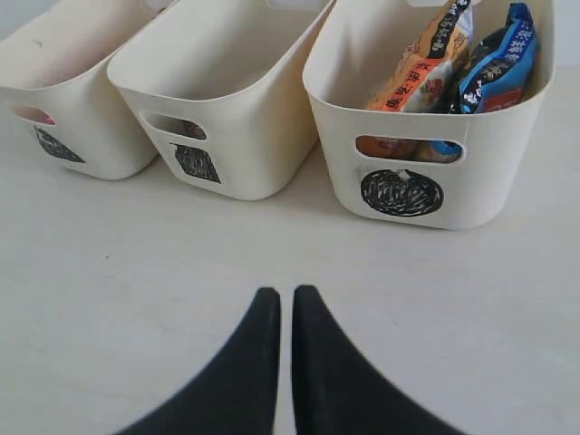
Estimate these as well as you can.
depth reading for the spot at pixel (147, 188) = 53.1cm
Distance (the spot at pixel (427, 180), the spot at pixel (501, 164)) = 5.3cm
the spot at pixel (77, 302) distance from lens = 43.9cm
Distance (the spot at pixel (77, 302), the spot at pixel (147, 188)) = 15.0cm
